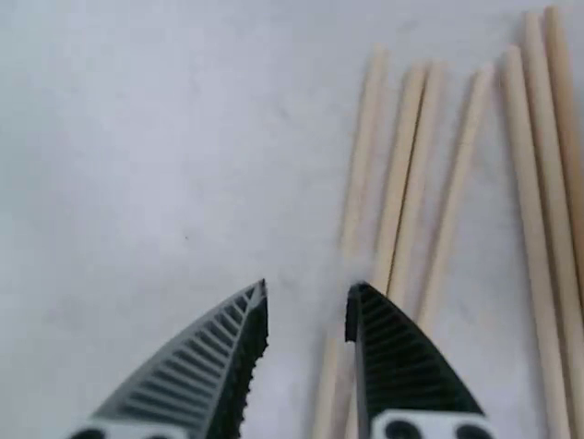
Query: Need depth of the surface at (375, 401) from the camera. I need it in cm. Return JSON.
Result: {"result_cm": 8.7}
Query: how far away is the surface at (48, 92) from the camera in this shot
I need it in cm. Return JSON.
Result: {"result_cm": 17.5}
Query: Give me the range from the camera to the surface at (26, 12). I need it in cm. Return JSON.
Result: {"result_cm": 16.9}
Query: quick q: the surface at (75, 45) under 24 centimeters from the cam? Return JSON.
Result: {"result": true}
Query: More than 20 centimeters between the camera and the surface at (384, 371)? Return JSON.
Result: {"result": false}
